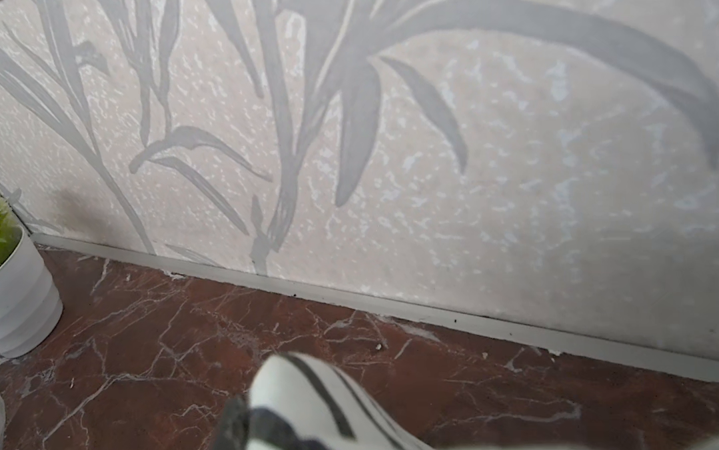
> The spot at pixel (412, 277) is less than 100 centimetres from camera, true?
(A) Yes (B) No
(A) Yes
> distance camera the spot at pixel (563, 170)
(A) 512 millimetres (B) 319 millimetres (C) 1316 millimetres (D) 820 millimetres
(B) 319 millimetres
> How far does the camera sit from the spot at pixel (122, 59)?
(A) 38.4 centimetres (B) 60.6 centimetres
(A) 38.4 centimetres
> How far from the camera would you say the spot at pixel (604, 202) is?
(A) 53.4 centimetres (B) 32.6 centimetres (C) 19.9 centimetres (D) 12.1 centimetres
(B) 32.6 centimetres
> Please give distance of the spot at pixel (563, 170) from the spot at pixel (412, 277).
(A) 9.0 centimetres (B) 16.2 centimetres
(B) 16.2 centimetres
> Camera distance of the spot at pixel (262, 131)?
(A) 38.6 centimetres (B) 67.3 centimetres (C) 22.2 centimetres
(A) 38.6 centimetres
